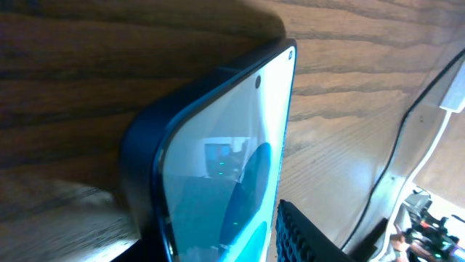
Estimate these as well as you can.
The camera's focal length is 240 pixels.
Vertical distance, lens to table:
6.3 centimetres
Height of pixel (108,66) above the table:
0.0 centimetres
